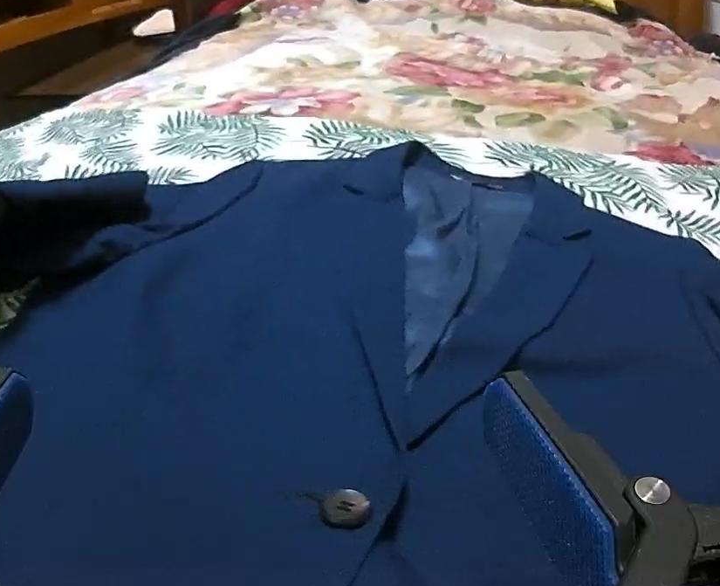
- direct distance point (17, 475)–the floral quilt at pixel (492, 77): 907 mm
- button in view: YES
- spatial distance point (388, 356) to the navy blue suit jacket at pixel (274, 339): 63 mm
- lens-to-point (251, 44) distance: 1120 mm
